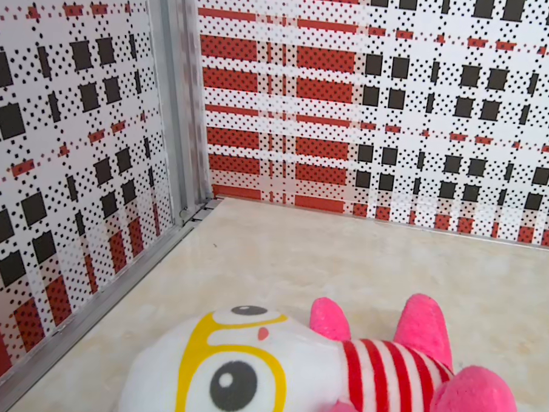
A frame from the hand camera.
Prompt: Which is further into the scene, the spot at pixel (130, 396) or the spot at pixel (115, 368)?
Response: the spot at pixel (115, 368)

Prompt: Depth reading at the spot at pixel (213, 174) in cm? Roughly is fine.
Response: about 57 cm

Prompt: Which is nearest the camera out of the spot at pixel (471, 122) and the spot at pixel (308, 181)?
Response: the spot at pixel (471, 122)

